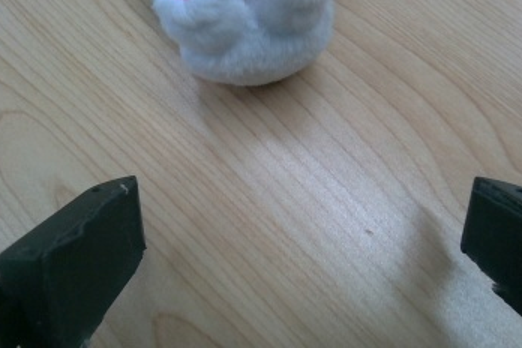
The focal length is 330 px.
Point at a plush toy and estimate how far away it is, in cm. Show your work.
Location: (249, 33)
Endpoints: (170, 36), (329, 36)
Span in the image = 329 - 170 = 159 px
Actual span: about 4.8 cm
Depth = focal length * actual span / span in the image = 330 * 4.8 / 159 = 10.0 cm
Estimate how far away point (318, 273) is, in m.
0.103
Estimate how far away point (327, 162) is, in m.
0.116
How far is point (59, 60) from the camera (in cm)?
13.4
